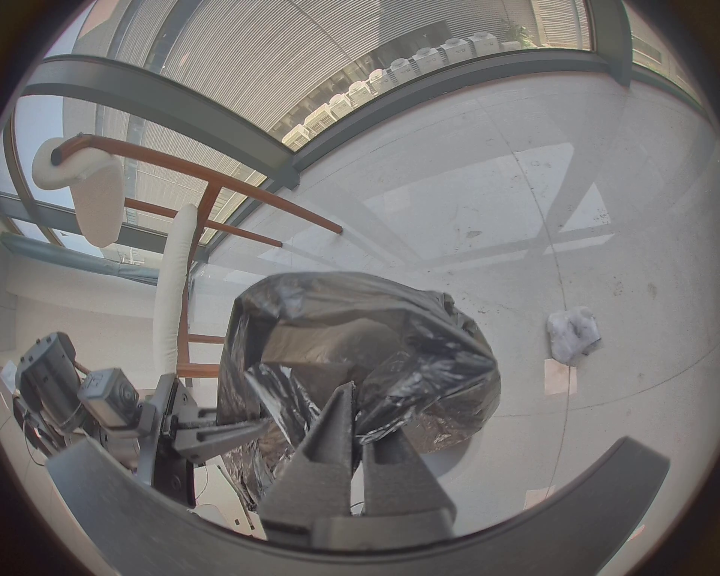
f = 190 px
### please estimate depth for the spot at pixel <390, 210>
From the viewpoint of this photo, the spot at pixel <390, 210> is 52.2 centimetres away.

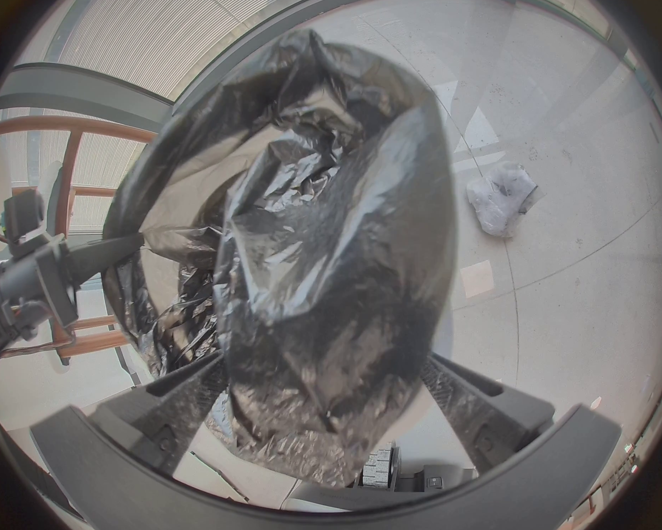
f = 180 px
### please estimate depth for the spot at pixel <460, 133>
From the viewpoint of this photo, the spot at pixel <460, 133> is 24.8 centimetres away.

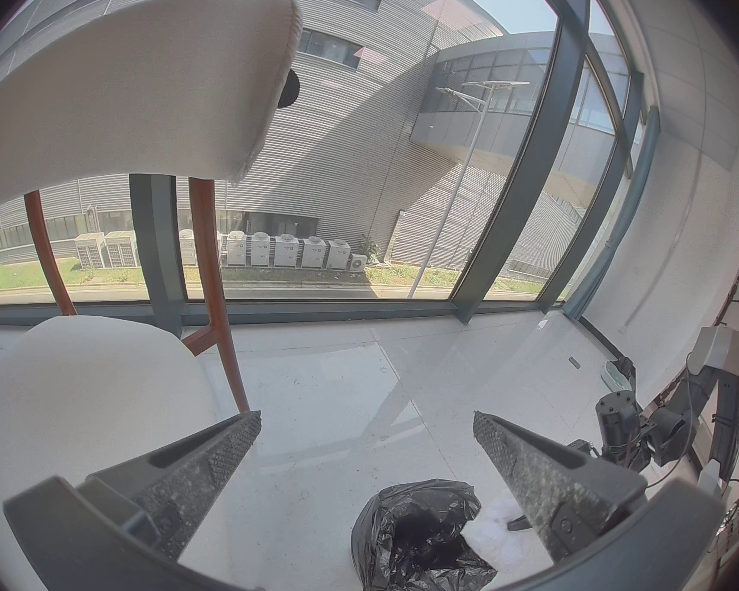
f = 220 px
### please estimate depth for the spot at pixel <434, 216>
From the viewpoint of this photo, the spot at pixel <434, 216> is 99.2 centimetres away.

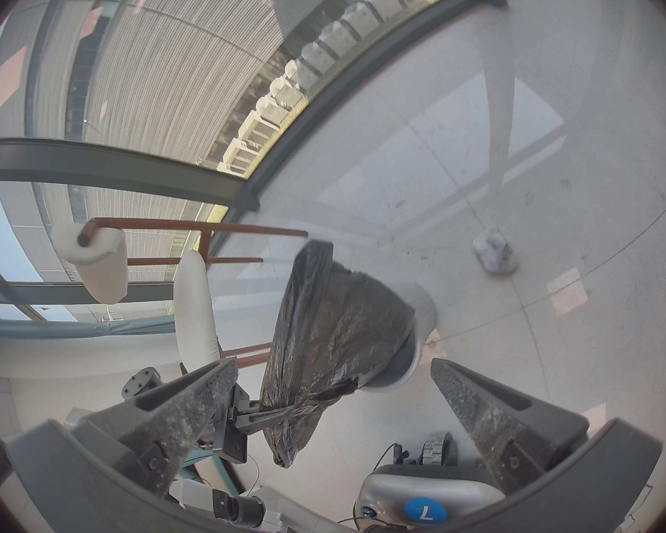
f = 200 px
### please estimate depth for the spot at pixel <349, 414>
From the viewpoint of this photo, the spot at pixel <349, 414> is 66.1 centimetres away.

